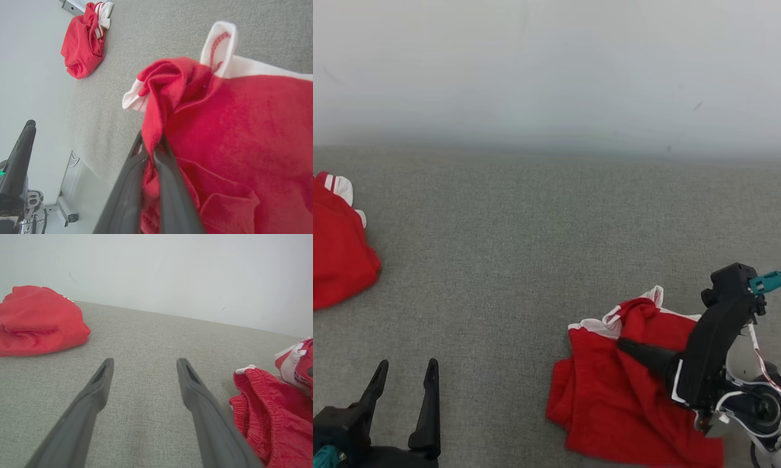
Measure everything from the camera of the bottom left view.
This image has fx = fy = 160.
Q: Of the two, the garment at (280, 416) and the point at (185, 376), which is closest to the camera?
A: point at (185, 376)
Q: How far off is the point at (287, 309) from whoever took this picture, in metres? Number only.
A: 0.621
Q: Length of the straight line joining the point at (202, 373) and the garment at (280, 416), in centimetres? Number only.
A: 10.5
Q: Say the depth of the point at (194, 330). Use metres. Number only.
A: 0.370
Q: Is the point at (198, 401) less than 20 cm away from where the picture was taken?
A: Yes
